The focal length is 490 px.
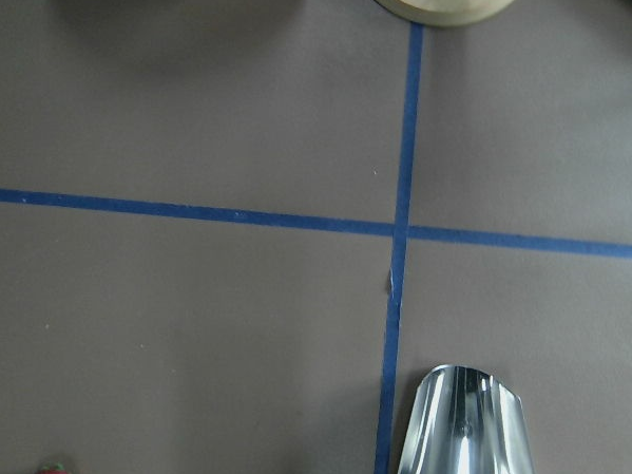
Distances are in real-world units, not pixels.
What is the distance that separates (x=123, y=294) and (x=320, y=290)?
147mm

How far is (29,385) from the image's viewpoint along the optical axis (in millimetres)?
365

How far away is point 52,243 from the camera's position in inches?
14.64

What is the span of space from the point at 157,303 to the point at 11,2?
267 millimetres

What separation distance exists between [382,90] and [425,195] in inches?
3.43

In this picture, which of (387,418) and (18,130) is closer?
(387,418)

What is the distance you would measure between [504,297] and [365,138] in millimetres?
156

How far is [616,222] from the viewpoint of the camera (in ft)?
1.171

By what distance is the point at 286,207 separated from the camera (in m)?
0.367

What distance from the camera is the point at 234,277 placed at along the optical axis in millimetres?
365

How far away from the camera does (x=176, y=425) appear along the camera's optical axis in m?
0.360

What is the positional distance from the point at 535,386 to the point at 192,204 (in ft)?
0.936

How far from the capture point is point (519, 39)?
1.207ft

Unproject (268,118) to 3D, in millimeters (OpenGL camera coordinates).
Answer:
(-36, 90, -372)

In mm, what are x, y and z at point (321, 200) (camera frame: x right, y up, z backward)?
(4, 28, -366)

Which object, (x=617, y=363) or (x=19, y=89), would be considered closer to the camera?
(x=617, y=363)

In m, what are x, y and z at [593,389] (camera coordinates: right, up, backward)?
(0.200, -0.110, -0.350)

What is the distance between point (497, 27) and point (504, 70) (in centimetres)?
3.4

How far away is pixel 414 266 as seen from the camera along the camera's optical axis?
14.19 inches

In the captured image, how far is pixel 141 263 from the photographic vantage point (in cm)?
36.8
